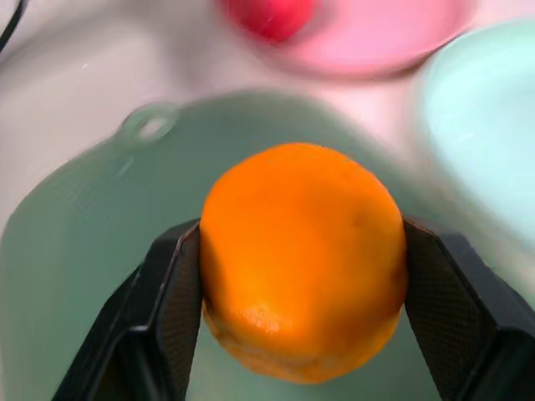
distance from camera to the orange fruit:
7.6 centimetres.
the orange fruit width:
5.2 centimetres.
